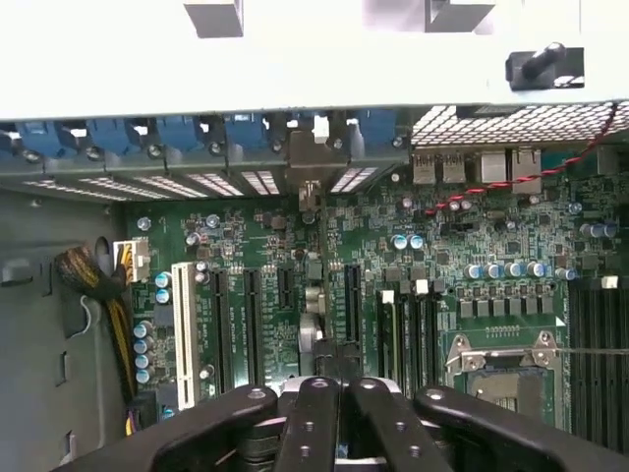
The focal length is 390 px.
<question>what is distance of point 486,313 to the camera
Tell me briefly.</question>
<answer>I'd say 9 inches.</answer>
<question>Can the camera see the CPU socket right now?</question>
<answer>Yes</answer>
